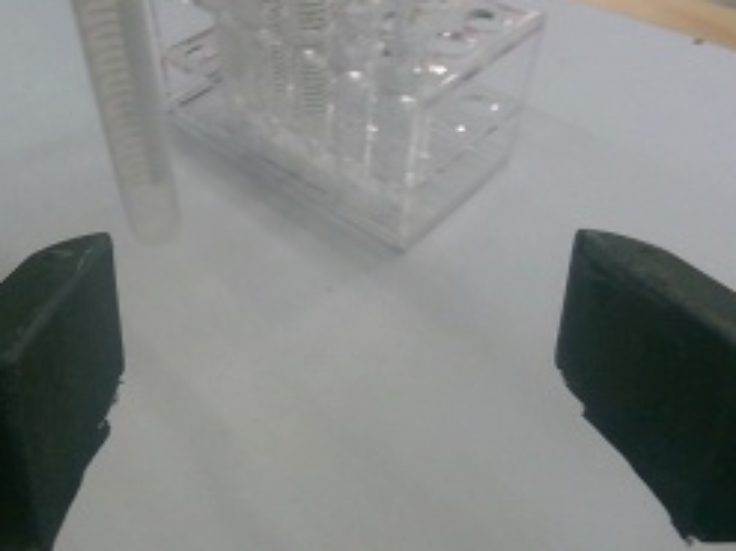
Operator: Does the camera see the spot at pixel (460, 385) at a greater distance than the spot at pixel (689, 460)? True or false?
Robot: true
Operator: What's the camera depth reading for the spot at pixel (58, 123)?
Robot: about 31.5 cm
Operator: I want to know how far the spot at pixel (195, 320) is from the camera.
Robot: about 23.9 cm
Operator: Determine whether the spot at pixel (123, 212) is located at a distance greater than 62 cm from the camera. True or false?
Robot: false
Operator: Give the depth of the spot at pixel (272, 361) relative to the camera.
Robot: about 22.9 cm
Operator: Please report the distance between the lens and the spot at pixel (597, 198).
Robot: about 29.9 cm
